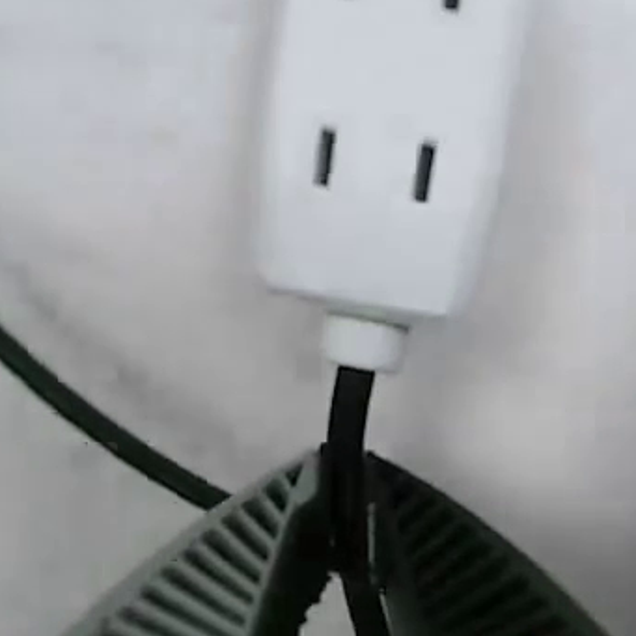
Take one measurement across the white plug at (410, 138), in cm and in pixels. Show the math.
Actual size ≈ 2.9 cm
Edges: (269, 116), (503, 154)
Apparent size = √((503 - 269)² + (154 - 116)²) = 237 px
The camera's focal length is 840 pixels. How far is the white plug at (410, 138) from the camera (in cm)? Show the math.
Depth = focal length × actual size / apparent size = 840 × 2.9 / 237 = 10.3 cm
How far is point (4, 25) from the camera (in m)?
0.126
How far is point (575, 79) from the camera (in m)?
0.128
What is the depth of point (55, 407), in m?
0.142
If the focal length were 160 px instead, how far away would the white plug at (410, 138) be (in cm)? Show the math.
Depth = focal length × actual size / apparent size = 160 × 2.9 / 237 = 2.0 cm
